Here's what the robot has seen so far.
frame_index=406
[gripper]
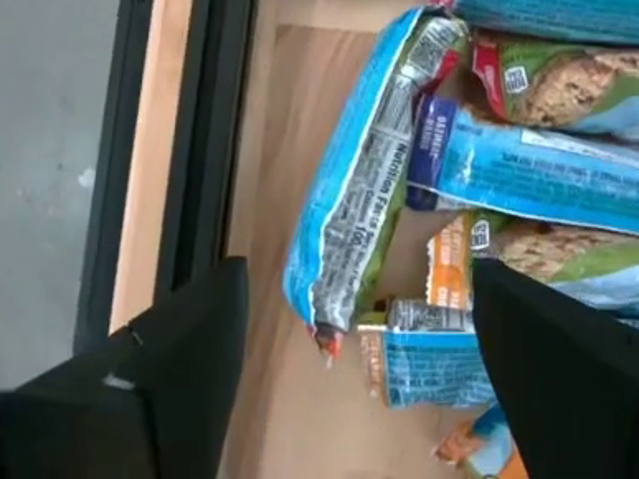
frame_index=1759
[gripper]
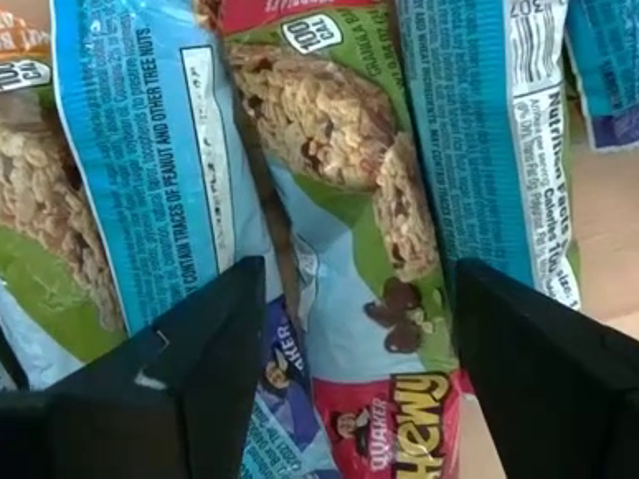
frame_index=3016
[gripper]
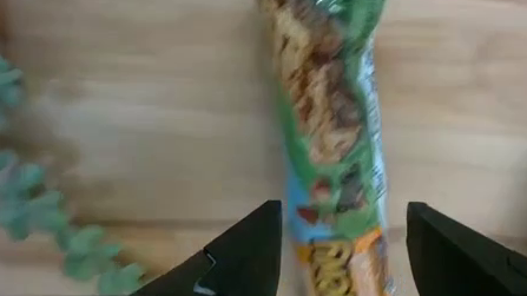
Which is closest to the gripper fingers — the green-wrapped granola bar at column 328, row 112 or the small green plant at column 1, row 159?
The green-wrapped granola bar.
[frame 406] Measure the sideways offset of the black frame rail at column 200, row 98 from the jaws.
5.1 centimetres left.
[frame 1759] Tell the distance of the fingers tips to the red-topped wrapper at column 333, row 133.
Around 3.2 centimetres.
